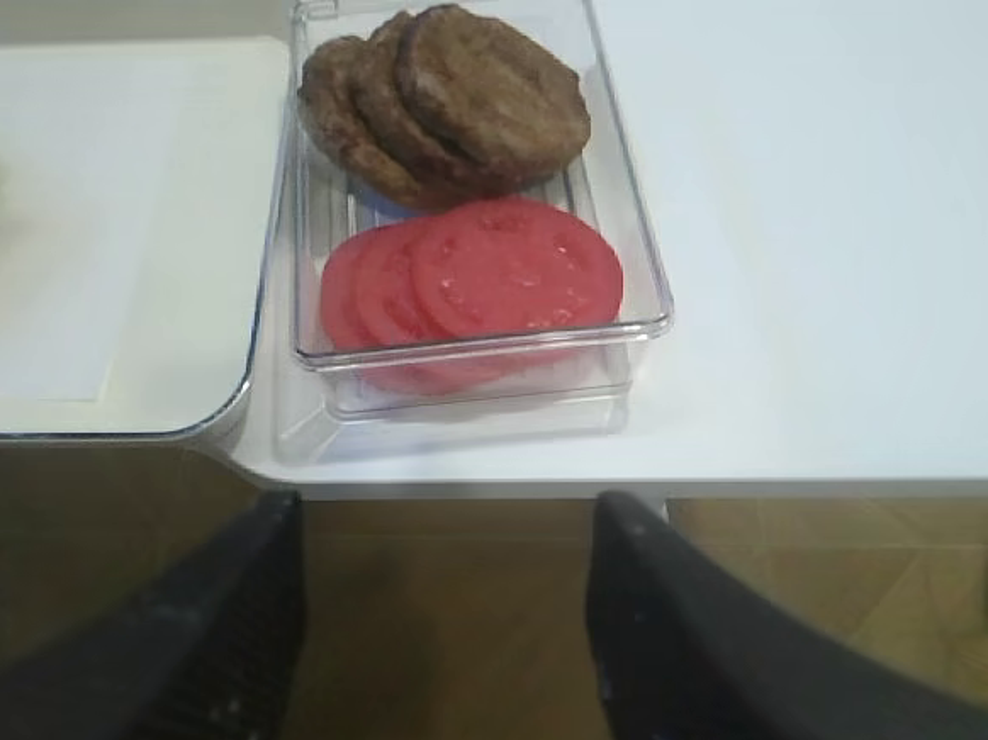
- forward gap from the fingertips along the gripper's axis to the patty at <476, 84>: 261 millimetres
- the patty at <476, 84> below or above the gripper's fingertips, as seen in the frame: above
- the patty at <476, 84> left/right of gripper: right
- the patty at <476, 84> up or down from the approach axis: up
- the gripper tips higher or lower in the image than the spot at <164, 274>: lower
